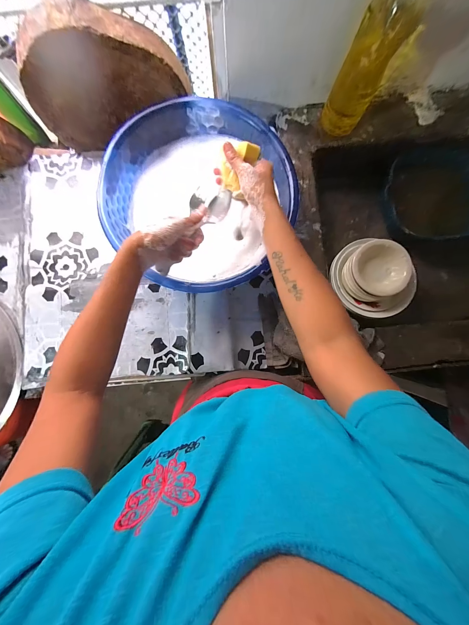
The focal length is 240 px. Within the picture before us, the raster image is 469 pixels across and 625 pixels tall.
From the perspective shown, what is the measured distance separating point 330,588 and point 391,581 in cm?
3.3

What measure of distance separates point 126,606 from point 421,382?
3.154 feet

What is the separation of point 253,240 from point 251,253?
2.6cm

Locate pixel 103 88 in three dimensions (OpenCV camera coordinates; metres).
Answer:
(-0.234, -0.401, 0.422)

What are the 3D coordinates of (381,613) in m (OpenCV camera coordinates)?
(0.071, 0.146, 0.114)

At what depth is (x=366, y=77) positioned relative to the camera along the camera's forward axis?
38.0cm

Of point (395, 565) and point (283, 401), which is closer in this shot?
point (395, 565)

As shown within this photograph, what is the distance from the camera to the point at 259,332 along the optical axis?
524 millimetres

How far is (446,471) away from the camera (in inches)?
6.50

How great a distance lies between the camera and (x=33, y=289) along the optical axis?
508 millimetres

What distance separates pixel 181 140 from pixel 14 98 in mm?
352

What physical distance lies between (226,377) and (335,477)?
318mm

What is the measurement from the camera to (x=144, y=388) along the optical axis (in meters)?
1.31

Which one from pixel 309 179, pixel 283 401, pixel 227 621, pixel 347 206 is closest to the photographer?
pixel 227 621

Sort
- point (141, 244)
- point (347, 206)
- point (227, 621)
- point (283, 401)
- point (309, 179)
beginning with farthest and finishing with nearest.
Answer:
point (347, 206) → point (309, 179) → point (141, 244) → point (283, 401) → point (227, 621)

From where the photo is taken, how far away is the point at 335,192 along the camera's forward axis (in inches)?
23.14

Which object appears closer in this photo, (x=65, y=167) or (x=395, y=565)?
(x=395, y=565)

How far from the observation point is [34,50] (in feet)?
1.18

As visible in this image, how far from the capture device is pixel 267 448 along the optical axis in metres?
0.21

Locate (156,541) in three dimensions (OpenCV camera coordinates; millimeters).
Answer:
(-49, 144, 148)

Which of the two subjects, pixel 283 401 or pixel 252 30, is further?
pixel 252 30

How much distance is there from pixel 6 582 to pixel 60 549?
25 millimetres

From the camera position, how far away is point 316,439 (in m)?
0.21
